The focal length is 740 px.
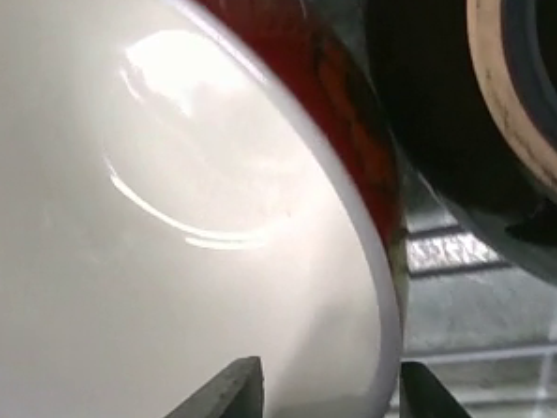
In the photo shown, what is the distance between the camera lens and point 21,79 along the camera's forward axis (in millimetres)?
159

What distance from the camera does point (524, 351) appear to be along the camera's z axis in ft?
0.62

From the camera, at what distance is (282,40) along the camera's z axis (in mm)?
100

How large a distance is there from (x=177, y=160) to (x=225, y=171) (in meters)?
0.01

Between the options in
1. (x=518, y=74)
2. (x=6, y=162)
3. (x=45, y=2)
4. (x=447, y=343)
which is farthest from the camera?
(x=447, y=343)

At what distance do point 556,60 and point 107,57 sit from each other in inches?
4.15

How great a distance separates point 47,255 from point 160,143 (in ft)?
0.12

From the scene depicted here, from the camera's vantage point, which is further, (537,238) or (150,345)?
(150,345)

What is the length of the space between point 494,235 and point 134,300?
0.10 metres

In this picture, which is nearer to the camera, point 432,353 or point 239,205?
point 239,205

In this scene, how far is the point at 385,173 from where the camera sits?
0.11 meters

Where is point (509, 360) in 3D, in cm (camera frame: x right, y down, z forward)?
(6.2, 4.1, 19.1)

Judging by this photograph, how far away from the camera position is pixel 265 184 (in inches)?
6.64

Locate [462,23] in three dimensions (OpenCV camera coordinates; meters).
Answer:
(0.022, -0.022, 0.090)

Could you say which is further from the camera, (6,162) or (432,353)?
(432,353)

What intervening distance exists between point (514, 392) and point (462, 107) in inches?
4.84

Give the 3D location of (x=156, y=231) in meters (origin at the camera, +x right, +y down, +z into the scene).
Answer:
(-0.029, 0.006, 0.179)

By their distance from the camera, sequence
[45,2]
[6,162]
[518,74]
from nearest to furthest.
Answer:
1. [518,74]
2. [45,2]
3. [6,162]

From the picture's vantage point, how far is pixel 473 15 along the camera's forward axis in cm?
8.4

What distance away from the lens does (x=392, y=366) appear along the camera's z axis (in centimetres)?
11.4

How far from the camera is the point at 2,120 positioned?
0.16 metres

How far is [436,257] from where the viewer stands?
0.19 m
